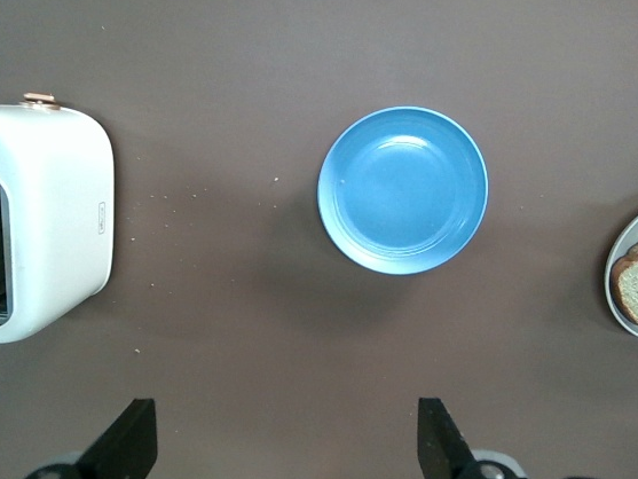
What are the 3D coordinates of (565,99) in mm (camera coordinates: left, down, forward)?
(-287, -164, 515)

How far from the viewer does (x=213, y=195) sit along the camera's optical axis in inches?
21.61

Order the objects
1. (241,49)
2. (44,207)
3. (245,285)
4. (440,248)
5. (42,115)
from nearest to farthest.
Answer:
(44,207) < (42,115) < (241,49) < (440,248) < (245,285)

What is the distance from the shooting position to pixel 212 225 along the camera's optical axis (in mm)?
559

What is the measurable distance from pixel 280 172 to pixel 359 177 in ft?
0.315

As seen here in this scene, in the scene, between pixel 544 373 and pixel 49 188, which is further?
pixel 544 373

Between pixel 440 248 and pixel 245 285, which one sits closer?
pixel 440 248

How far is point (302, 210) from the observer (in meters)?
0.552

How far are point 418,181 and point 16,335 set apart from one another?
0.456 meters

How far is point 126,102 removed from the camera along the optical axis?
20.53 inches

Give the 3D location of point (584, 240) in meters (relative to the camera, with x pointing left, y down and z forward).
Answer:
(-0.335, 0.001, 0.557)

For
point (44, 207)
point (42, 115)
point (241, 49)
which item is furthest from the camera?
point (241, 49)

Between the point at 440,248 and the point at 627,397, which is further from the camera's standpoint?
the point at 627,397

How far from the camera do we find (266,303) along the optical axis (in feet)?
1.919

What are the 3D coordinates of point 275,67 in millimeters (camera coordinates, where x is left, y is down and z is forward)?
(50, -199, 510)

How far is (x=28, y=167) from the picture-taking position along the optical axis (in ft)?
1.258

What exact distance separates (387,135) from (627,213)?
12.45 inches

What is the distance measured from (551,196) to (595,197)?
5.4 cm

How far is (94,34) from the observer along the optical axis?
0.503 m

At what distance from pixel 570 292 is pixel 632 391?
0.587 ft

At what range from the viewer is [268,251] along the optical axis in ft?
1.859

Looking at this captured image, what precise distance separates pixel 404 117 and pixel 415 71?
0.180 feet

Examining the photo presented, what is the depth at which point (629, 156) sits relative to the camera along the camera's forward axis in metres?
0.530
